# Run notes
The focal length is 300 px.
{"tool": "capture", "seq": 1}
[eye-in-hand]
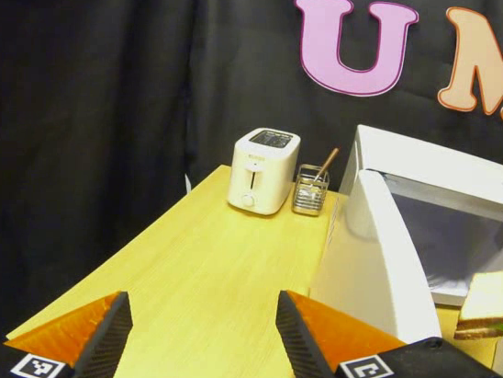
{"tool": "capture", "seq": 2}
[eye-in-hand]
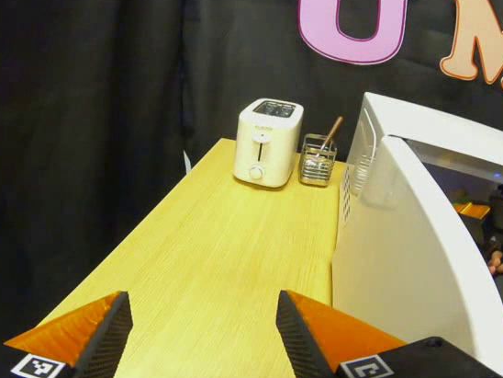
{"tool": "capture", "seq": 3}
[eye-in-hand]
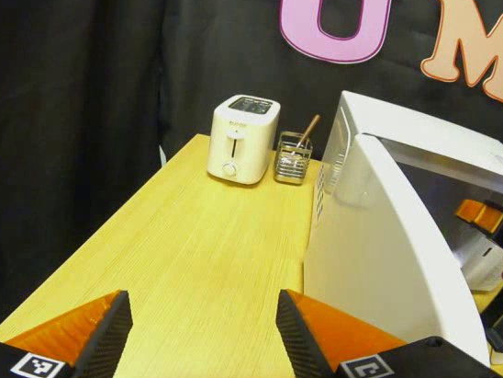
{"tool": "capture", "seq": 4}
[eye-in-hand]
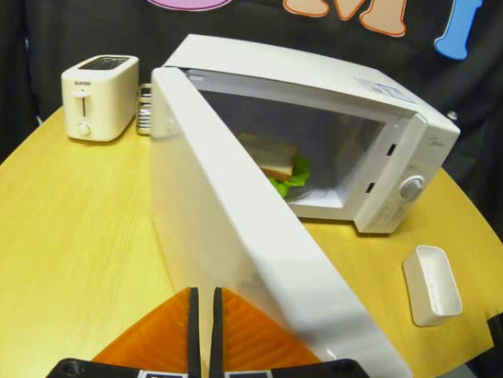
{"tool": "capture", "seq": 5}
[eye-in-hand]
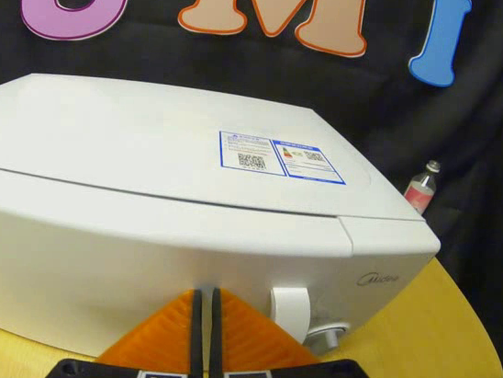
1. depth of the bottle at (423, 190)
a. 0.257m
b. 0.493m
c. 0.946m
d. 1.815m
b
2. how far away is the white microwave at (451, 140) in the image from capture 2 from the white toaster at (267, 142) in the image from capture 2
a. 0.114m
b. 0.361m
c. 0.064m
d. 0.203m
b
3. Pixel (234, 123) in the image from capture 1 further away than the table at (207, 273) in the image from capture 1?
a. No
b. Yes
b
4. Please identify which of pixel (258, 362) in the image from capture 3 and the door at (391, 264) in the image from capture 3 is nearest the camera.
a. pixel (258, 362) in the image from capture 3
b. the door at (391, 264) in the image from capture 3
b
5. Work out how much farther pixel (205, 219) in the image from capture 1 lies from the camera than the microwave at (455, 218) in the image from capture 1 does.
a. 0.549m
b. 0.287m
b
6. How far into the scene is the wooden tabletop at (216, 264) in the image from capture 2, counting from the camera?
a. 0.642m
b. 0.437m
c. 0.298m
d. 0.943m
b
